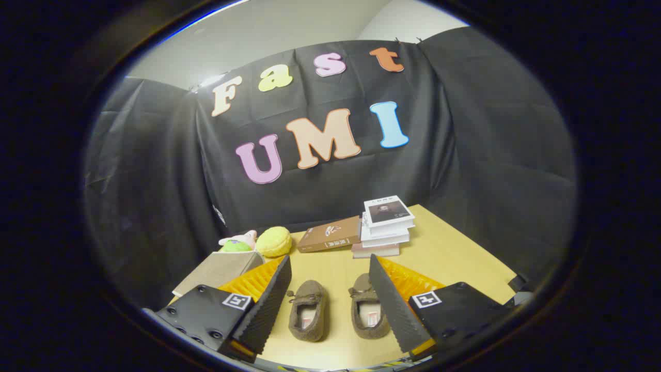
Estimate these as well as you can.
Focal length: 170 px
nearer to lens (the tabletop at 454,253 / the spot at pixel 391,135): tabletop at 454,253
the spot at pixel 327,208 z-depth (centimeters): 102.4
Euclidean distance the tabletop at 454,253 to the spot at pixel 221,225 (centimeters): 132.9
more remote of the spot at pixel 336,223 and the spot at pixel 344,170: spot at pixel 344,170
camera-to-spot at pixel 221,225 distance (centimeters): 98.7
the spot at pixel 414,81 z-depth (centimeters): 72.6
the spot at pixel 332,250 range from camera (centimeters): 64.4
